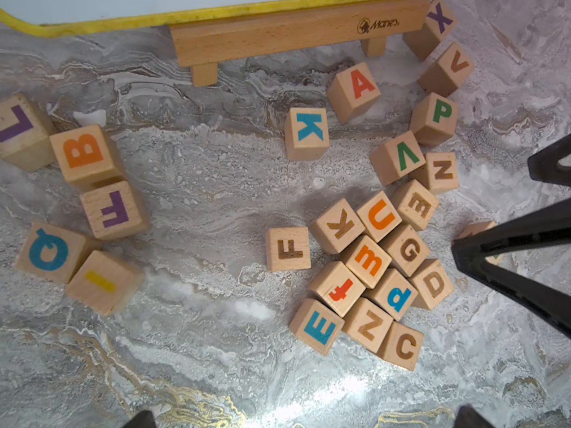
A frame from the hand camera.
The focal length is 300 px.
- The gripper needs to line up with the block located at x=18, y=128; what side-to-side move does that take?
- 17.8 centimetres to the left
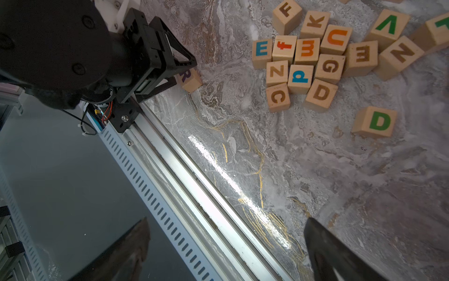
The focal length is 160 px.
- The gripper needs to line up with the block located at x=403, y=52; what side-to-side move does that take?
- 20.7 centimetres to the right
